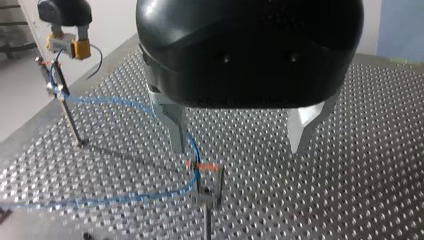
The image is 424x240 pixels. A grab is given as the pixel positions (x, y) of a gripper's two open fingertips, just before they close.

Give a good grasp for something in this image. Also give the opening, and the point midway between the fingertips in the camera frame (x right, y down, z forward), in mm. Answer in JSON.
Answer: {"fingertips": [[188, 183], [232, 182]], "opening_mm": 48, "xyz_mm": [-4, 61, 327]}

